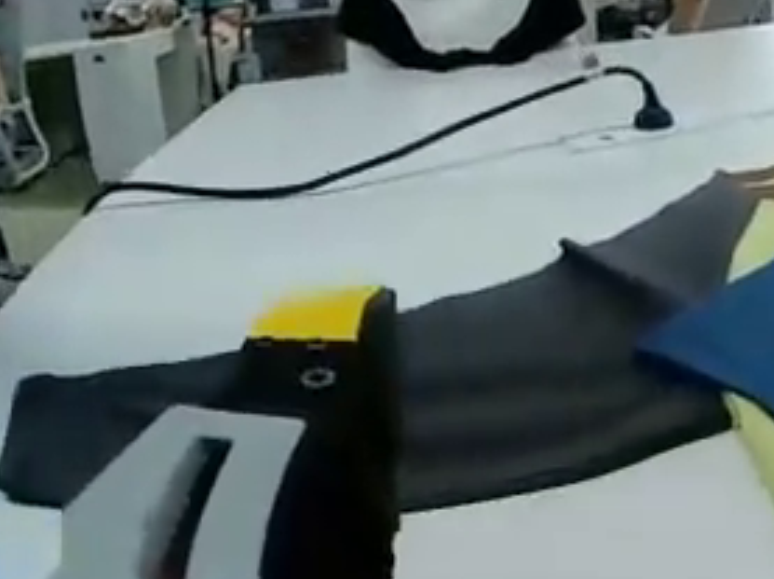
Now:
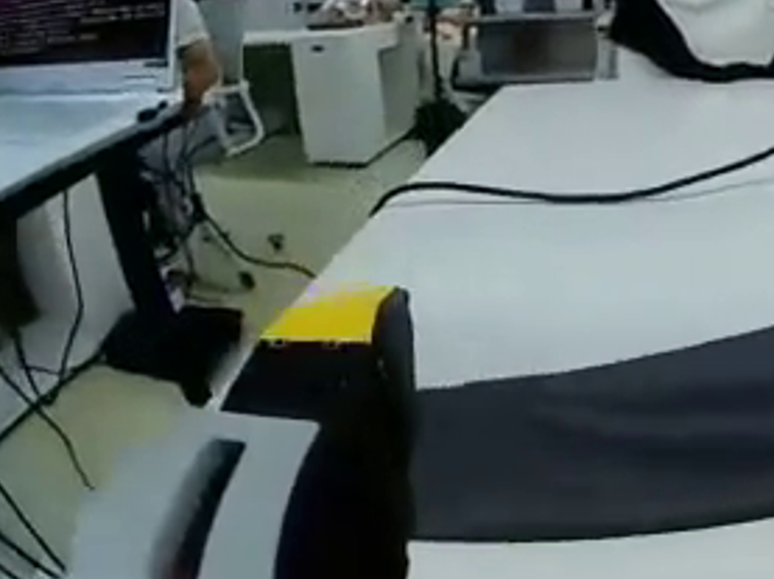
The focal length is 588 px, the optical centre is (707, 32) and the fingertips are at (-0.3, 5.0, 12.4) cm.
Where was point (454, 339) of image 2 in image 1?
[100, 335]
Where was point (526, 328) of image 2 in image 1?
[162, 319]
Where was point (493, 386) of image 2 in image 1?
[115, 375]
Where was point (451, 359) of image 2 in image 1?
[94, 352]
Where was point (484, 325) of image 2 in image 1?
[132, 317]
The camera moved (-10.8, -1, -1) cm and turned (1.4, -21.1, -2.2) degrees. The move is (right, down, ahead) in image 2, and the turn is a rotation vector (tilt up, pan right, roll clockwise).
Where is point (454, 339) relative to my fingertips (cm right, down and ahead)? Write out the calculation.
Same point in image 1: (100, 335)
Lens distortion: too large to triangulate
Depth ≈ 24.5 cm
Right of the camera ≈ -12.7 cm
Down from the camera ≈ 15.4 cm
From the fingertips = (right, down, depth) - fingertips = (-12.7, 15.4, 24.5) - (-0.3, 5.0, 12.4) = (-12.4, 10.4, 12.1) cm
Between the fingers? no
